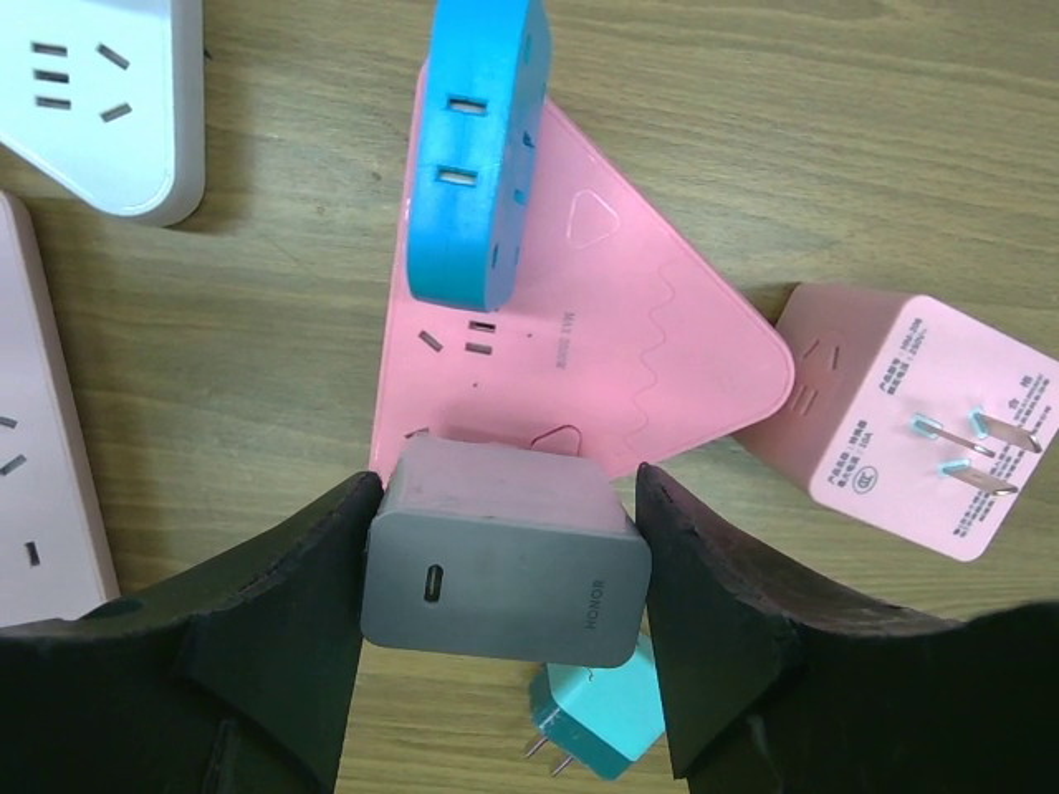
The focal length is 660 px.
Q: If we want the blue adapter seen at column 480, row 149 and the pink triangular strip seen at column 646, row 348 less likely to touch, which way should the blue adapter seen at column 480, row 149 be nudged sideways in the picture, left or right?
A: left
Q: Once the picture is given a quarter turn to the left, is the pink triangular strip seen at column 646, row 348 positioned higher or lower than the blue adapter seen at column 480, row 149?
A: higher
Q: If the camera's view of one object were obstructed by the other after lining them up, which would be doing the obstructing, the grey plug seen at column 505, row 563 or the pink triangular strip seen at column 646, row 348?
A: the grey plug
